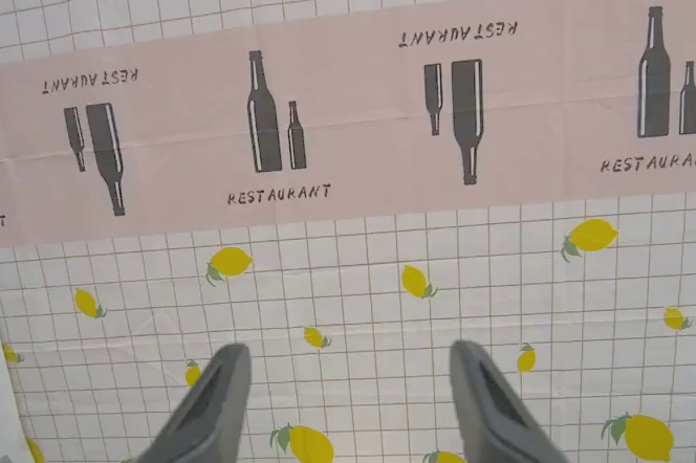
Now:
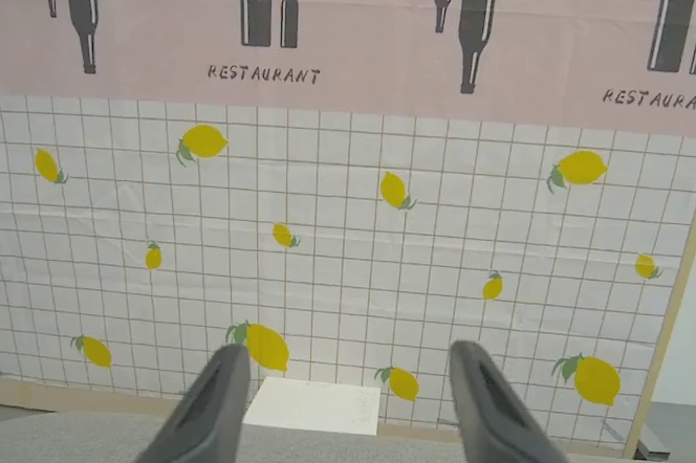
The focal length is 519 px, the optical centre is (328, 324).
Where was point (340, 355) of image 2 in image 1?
[385, 446]
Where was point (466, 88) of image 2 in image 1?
[469, 180]
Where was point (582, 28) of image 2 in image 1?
[568, 111]
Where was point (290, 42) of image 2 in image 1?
[300, 163]
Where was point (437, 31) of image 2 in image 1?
[434, 134]
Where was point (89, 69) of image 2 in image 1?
[119, 212]
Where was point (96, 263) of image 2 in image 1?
[139, 387]
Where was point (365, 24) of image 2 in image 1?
[366, 138]
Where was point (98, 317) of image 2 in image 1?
[144, 438]
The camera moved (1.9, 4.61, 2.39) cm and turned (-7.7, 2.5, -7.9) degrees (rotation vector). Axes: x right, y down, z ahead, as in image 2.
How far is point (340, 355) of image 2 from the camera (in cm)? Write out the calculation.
Match in image 1: (385, 446)
Lens distortion: small
Without the rotation = (385, 446) rotated by (7.7, -2.5, 7.9) degrees = (349, 379)
Disparity in y = 379 - 355 = 24 px
Pixels from centre = 379 - 324 = 55 px
Depth = (focal length * move down - pixels from centre * move ahead) / disparity = (519 * 4.61 - 55 * 2.39) / 24 = (2392.59 - 131.45) / 24 = 2261.14 / 24 = 94.2 cm
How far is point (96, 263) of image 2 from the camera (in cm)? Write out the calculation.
Match in image 1: (139, 387)
Lens distortion: small
Without the rotation = (139, 387) rotated by (7.7, -2.5, 7.9) degrees = (112, 289)
Disparity in y = 289 - 263 = 26 px
Pixels from centre = 289 - 324 = -35 px
Depth = (focal length * move down - pixels from centre * move ahead) / disparity = (519 * 4.61 - (-35) * 2.39) / 26 = (2392.59 - (-83.65)) / 26 = 2476.24 / 26 = 95.2 cm
